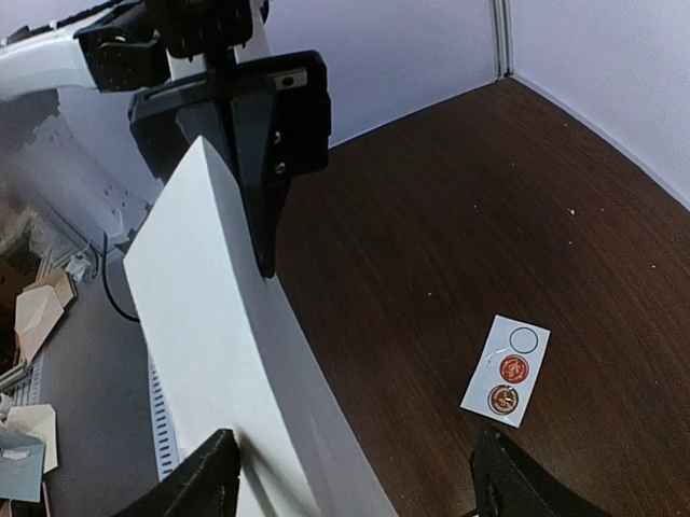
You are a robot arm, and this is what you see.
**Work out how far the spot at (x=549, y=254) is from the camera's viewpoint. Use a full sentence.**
From where the picture was taken, the spot at (x=549, y=254) is about 41.9 cm away.

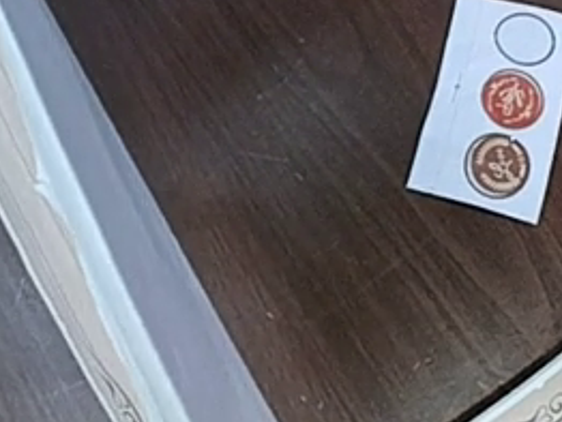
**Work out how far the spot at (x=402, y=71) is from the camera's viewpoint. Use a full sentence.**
From where the picture was taken, the spot at (x=402, y=71) is about 36.9 cm away.

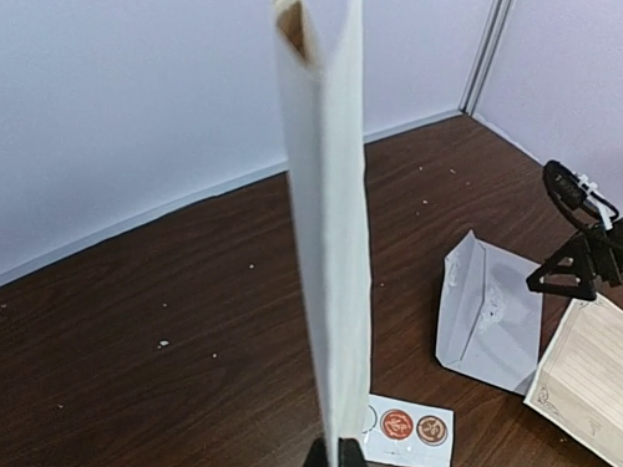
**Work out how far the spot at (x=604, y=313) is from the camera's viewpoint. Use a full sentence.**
From where the picture was taken, the spot at (x=604, y=313) is about 47.8 cm away.

